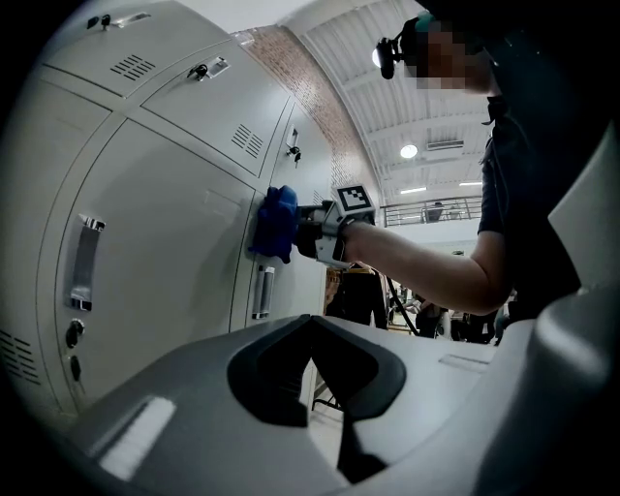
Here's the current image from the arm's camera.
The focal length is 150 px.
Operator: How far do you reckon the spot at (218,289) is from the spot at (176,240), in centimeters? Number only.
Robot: 9.6
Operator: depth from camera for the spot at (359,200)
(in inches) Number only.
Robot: 9.8
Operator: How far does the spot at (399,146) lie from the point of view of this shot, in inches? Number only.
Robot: 137.6
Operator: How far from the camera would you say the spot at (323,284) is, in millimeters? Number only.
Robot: 477
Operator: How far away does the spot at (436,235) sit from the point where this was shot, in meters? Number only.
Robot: 3.529
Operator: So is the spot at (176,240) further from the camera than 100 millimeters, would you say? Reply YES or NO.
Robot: YES
